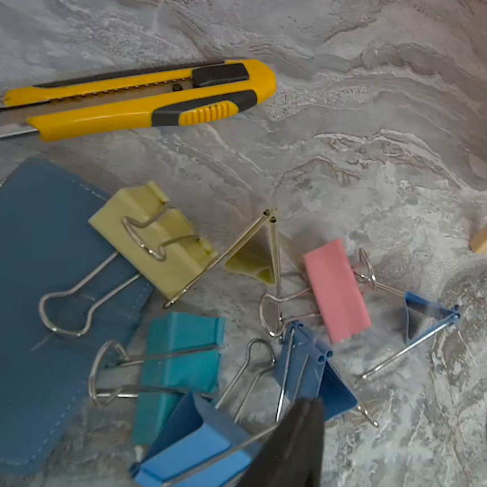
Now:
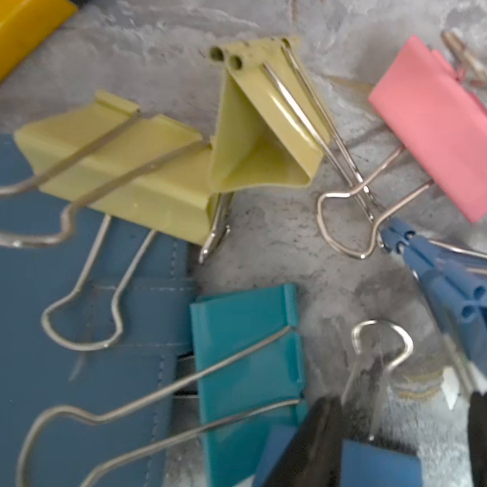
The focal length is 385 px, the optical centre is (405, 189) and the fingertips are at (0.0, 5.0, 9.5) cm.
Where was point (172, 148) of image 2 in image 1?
[184, 234]
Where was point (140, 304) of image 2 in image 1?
[104, 318]
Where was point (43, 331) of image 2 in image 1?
[36, 309]
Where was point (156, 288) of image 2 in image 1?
[120, 312]
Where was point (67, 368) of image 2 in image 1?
[32, 341]
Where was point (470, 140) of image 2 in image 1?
[347, 301]
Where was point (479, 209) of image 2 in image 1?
[338, 338]
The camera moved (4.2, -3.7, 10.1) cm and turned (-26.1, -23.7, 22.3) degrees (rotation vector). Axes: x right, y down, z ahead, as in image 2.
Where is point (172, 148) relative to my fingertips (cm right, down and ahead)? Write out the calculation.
Same point in image 1: (184, 234)
Lens distortion: small
Corrected for the turn = (184, 234) rotated by (26.1, 23.7, -22.3) degrees = (357, 105)
Shift in x = 357 − 172 = 185 px
Pixels from centre = 357 − 405 = -48 px
Depth = (focal length × move right − pixels from centre × move ahead) ÷ shift = (385 × 4.2 − (-48) × 10.1) ÷ 185 = (1617 − (-484.8)) ÷ 185 = 2101.8 ÷ 185 = 11.4 cm
Right of the camera = (x − centre x) × depth ÷ focal length = (172 − 405) × 11.4 ÷ 385 = -6.9 cm
Down from the camera = (y − centre y) × depth ÷ focal length = (148 − 189) × 11.4 ÷ 385 = -1.2 cm
From the fingertips = (right, down, depth) − fingertips = (-6.9, -1.2, 11.4) − (0.0, 5.0, 9.5) = (-6.9, -6.2, 1.9) cm
Is that point where the fingertips would close? no
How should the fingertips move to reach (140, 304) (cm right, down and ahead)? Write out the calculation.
Same point in image 1: (104, 318)
Lens distortion: small
Corrected for the turn = (104, 318) rotated by (26.1, 23.7, -22.3) degrees = (340, 187)
Shift in x = 340 − 140 = 200 px
Pixels from centre = 340 − 405 = -65 px
Depth = (focal length × move right − pixels from centre × move ahead) ÷ shift = (385 × 4.2 − (-65) × 10.1) ÷ 200 = (1617 − (-656.5)) ÷ 200 = 2273.5 ÷ 200 = 11.4 cm
Right of the camera ≈ -7.9 cm
Down from the camera ≈ 3.2 cm
From the fingertips = (right, down, depth) − fingertips = (-7.9, 3.2, 11.4) − (0.0, 5.0, 9.5) = (-7.9, -1.8, 1.9) cm
Is that point where the fingertips would close? no
